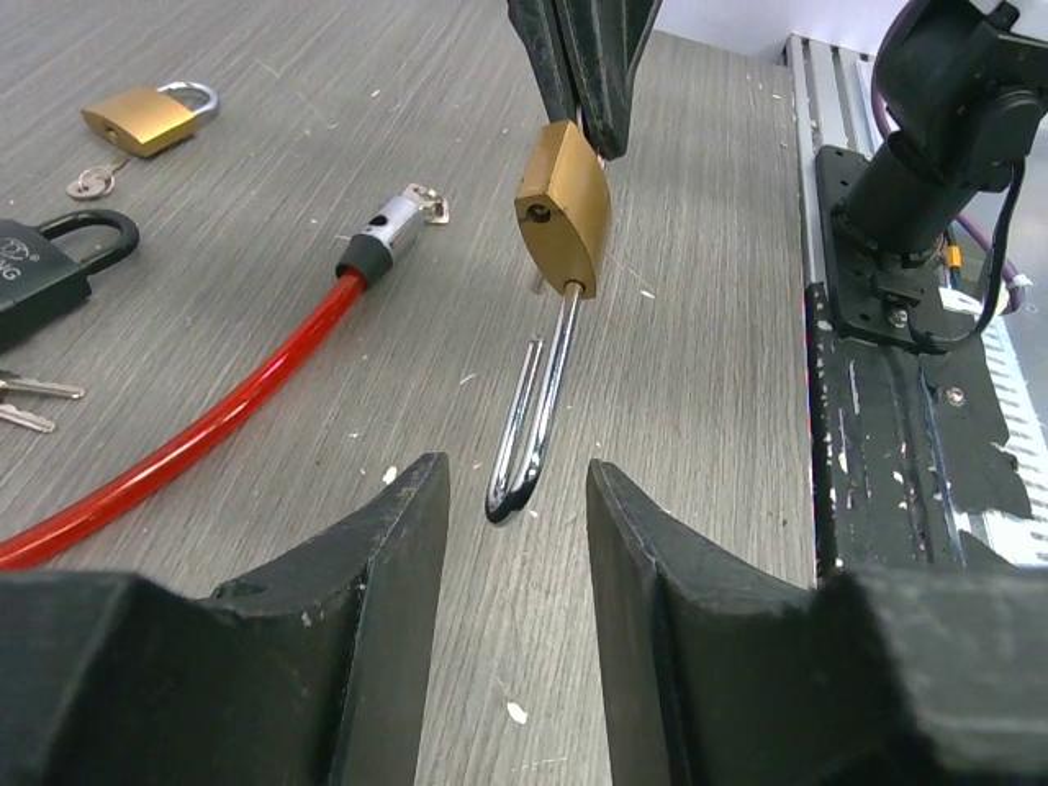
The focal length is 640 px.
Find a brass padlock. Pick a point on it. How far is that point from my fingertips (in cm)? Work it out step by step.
Where the fingertips would meet: at (515, 469), depth ≈ 14.9 cm
Brass padlock: at (562, 203), depth ≈ 12.7 cm
Forward = object depth - fingertip depth = 12.7 - 14.9 = -2.2 cm
Right of the fingertips ≈ 1.0 cm
Down from the fingertips ≈ -5.5 cm
Distance = sqrt(forward^2 + right^2 + down^2) = sqrt((-2.2)^2 + 1.0^2 + (-5.5)^2) = 6.0 cm
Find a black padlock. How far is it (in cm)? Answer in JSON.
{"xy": [45, 285], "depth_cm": 28.0}
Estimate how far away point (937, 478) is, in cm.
32.4
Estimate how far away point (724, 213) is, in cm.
43.2
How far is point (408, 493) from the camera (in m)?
0.114
